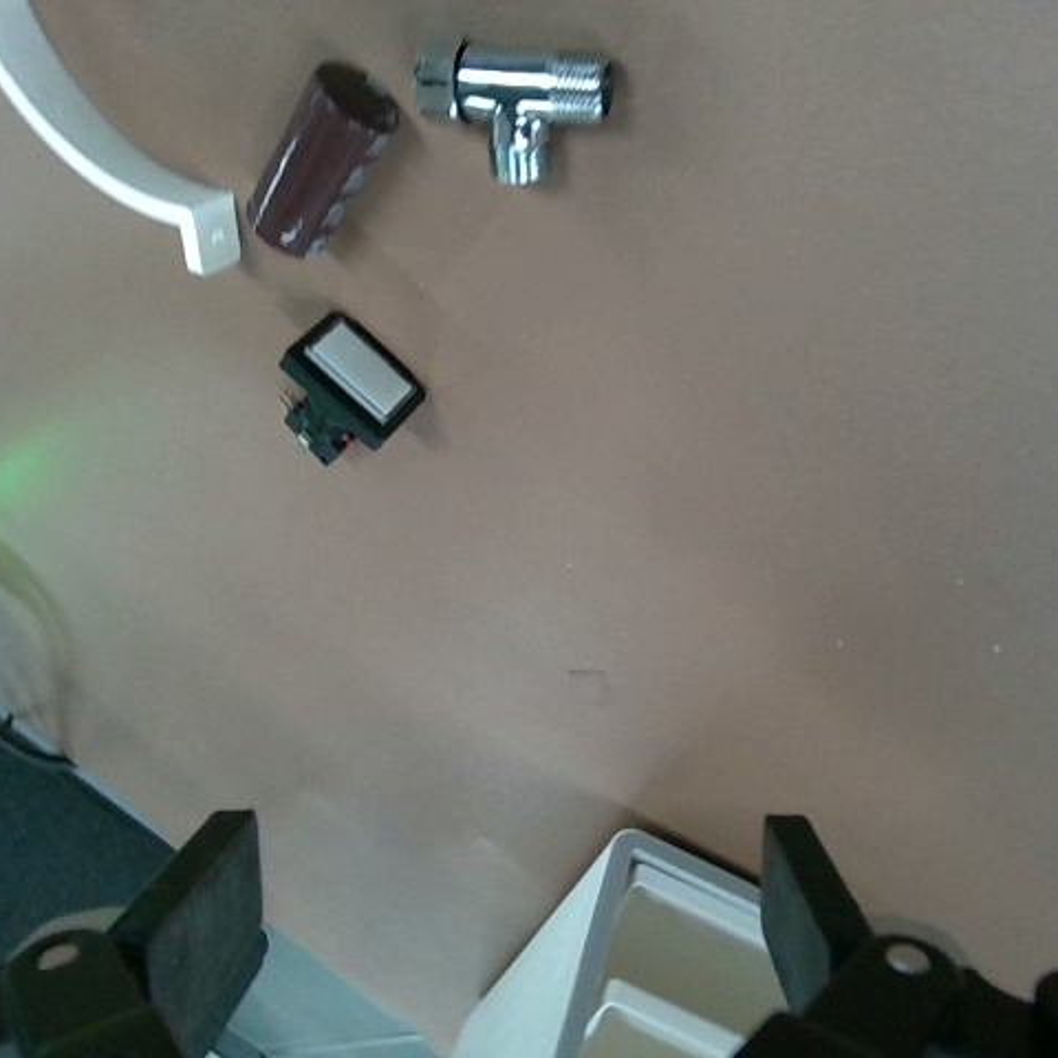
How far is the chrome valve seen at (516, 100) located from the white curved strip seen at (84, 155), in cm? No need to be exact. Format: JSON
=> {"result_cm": 17}
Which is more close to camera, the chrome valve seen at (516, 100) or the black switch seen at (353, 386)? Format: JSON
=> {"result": "chrome valve"}
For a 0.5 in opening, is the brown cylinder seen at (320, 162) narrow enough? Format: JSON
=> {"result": false}
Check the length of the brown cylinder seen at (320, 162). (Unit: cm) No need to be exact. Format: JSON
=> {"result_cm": 7}
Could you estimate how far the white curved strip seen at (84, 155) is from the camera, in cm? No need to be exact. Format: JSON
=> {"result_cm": 31}
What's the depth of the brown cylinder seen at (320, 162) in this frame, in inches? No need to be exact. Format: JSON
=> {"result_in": 11}
